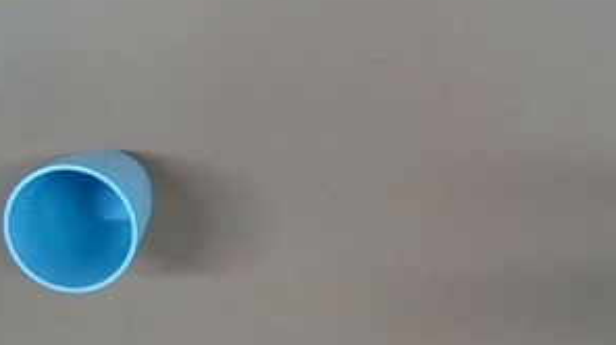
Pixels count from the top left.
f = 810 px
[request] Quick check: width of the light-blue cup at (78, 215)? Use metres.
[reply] 0.083 m
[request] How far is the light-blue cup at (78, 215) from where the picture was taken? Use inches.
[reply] 21.8 in
